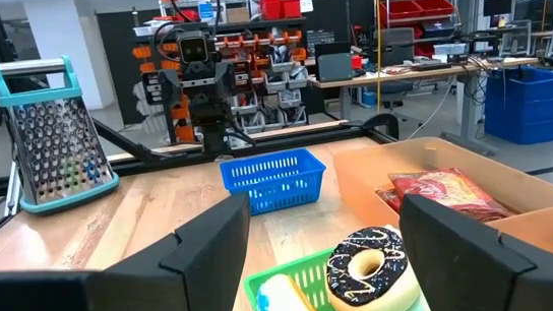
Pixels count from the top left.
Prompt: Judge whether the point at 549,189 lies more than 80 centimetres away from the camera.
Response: Nope.

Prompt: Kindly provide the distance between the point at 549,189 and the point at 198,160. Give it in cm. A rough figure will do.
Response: 62 centimetres.

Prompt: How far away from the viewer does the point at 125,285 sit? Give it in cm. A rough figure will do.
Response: 4 centimetres.

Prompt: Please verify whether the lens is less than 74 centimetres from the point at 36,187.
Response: Yep.

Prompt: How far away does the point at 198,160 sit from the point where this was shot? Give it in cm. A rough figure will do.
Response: 74 centimetres.

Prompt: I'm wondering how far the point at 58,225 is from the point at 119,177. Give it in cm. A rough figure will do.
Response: 19 centimetres.

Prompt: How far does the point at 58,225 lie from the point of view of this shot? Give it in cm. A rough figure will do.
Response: 54 centimetres.

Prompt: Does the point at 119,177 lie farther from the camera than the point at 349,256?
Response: Yep.

